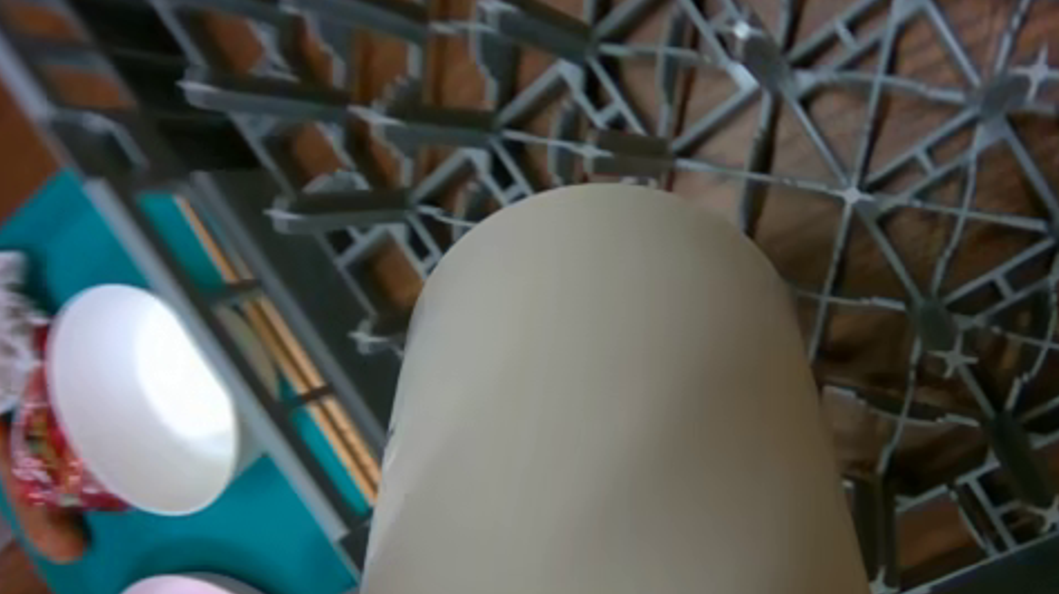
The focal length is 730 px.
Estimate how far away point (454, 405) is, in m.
0.09
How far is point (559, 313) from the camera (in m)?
0.09
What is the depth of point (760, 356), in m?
0.09
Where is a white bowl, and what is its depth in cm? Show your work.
Location: (144, 407)
Edge pixels: (68, 301), (207, 504)
Size in the image = sqrt((207 - 68)^2 + (504 - 301)^2) = 246 px
True size ≈ 11.9 cm
Depth = focal length * true size / size in the image = 730 * 11.9 / 246 = 35.3 cm
